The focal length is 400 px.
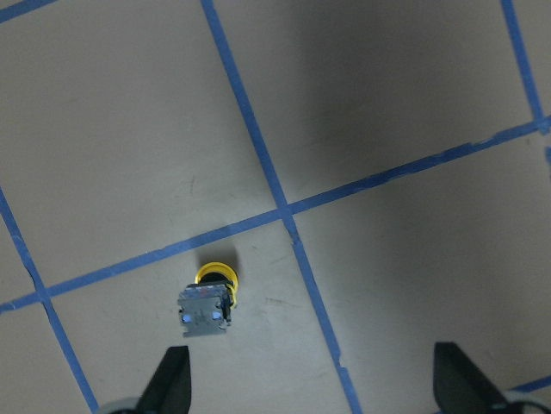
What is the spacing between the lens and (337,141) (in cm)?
35.5

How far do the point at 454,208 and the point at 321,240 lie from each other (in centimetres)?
12.4

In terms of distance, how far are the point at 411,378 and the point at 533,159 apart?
0.232 metres

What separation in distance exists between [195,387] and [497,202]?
1.096 ft

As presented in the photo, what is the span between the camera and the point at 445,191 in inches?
14.21

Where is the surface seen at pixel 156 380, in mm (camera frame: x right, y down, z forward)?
(-37, 52, 120)

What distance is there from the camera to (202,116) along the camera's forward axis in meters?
0.352

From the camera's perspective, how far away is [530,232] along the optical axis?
36.6 cm

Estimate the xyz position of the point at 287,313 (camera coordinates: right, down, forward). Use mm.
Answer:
(10, 99, 379)

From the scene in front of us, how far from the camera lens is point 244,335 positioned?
38.2cm

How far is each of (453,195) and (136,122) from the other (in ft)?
0.954

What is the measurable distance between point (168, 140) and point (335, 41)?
16.9cm

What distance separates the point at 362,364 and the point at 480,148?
228mm

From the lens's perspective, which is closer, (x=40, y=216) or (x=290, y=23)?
(x=290, y=23)

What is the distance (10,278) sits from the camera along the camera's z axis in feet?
1.227

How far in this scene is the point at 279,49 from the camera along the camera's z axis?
0.344 m

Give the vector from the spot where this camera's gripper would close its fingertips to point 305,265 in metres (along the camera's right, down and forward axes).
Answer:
(0.013, -0.005, 0.211)

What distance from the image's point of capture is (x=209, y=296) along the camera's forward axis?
0.300m

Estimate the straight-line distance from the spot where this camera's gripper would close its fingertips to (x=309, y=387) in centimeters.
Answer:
25.8

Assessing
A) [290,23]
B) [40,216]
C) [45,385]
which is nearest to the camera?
[290,23]

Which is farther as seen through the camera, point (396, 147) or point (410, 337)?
point (410, 337)

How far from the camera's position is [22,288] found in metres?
0.376

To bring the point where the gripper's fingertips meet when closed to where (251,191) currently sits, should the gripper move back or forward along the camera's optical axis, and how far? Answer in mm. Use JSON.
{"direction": "forward", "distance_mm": 201}

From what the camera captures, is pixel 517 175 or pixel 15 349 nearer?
pixel 517 175

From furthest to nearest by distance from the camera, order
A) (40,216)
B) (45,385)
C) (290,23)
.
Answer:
(45,385)
(40,216)
(290,23)

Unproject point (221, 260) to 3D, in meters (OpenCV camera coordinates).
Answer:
(-0.052, 0.048, 0.371)

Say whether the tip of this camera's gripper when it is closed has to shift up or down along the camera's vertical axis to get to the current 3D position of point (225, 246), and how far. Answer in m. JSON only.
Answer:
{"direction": "up", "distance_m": 0.023}
